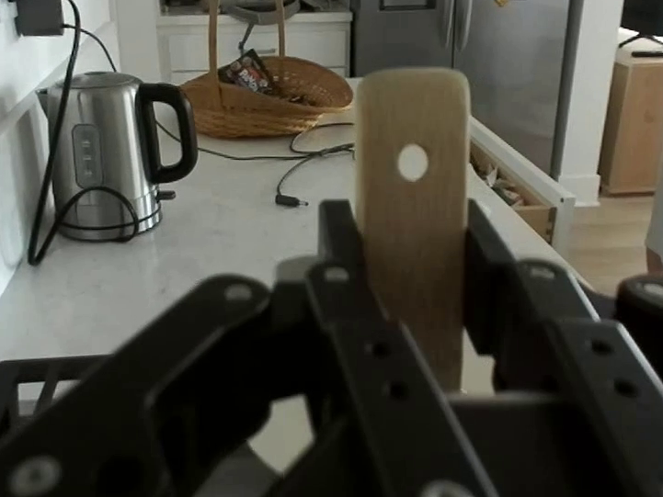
In a vertically flipped version of this photo, is the kettle on the left or right?
Left.
If you crop this photo from the bottom edge upward, is the kettle the last of the two to be cut away, compared with the handle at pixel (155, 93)?
No.
Say the kettle is blown rightward. Does it drift toward the edge or the middle of the image?
The middle.
If a horizontal line sweeps down the photo from its top edge, which would it touch first, the handle or the kettle?
The handle.
